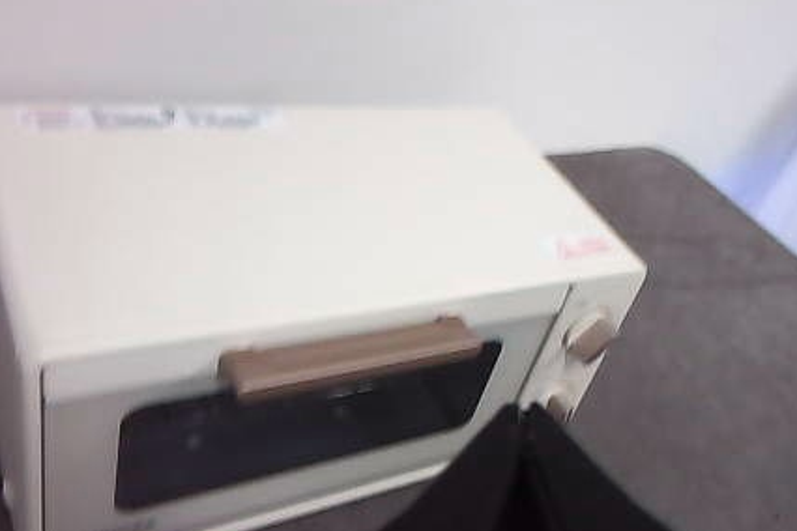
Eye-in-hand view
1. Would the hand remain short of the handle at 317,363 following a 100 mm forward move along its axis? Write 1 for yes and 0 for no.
1
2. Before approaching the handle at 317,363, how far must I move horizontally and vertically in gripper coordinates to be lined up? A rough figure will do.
Left 10 cm / down 13 cm
